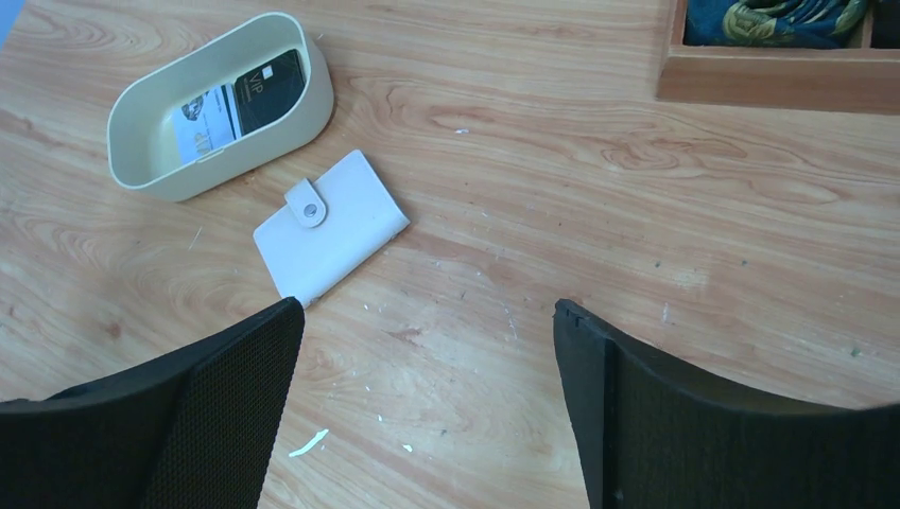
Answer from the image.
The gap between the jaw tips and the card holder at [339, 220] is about 190 mm.
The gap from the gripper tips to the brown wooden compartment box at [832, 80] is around 255 mm.
